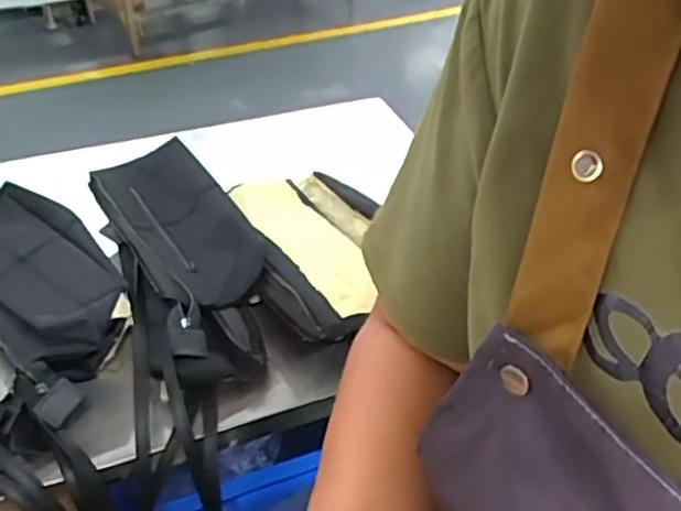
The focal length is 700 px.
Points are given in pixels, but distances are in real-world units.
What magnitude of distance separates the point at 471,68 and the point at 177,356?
0.429 metres

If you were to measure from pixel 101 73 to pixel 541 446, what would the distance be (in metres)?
2.341

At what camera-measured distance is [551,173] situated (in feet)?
0.806

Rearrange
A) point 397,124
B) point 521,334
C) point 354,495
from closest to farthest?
point 521,334
point 354,495
point 397,124

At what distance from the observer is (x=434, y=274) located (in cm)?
34.7

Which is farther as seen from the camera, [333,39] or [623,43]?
[333,39]

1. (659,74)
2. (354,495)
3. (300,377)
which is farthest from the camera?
(300,377)

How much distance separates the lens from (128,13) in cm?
247.0

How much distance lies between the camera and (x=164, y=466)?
0.619m

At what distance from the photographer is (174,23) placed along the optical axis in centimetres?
256.8

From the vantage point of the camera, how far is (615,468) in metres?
0.223

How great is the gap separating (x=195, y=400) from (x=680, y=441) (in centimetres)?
48.5

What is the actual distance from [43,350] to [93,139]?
6.994 ft

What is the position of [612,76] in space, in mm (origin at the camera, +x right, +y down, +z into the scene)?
(89, -59, 232)

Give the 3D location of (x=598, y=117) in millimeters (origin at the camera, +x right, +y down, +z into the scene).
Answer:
(86, -46, 235)

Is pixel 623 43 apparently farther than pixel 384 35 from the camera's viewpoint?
No

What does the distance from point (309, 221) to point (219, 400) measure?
0.736 feet

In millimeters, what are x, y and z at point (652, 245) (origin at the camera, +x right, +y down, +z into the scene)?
(100, -3, 226)

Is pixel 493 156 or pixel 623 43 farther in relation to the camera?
pixel 493 156

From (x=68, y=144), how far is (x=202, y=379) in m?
2.188

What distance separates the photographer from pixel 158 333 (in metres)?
0.648

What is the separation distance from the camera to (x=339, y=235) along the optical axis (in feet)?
2.500

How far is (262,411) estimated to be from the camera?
0.633m
